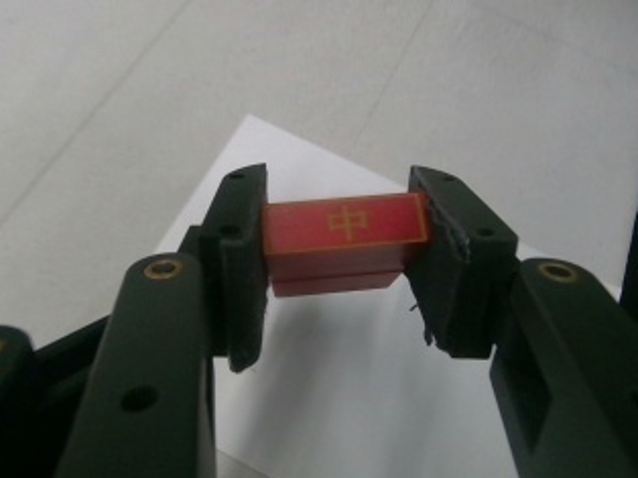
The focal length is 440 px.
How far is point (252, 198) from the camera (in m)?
0.084
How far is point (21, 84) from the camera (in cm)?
16.5
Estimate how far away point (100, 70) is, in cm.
17.0
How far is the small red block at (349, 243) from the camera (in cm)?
8.0
